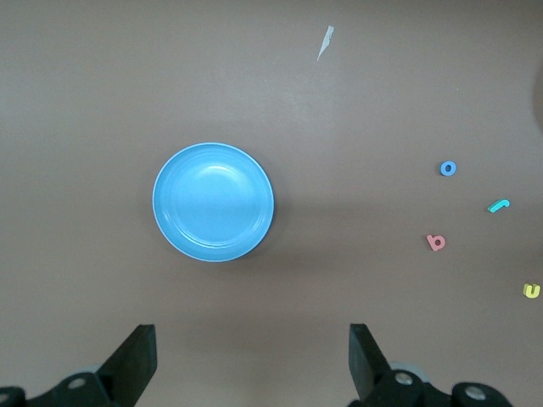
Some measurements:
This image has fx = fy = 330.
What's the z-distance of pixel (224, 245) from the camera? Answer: 562 mm
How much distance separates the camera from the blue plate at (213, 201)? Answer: 550 mm
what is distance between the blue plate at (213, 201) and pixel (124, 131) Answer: 185 mm
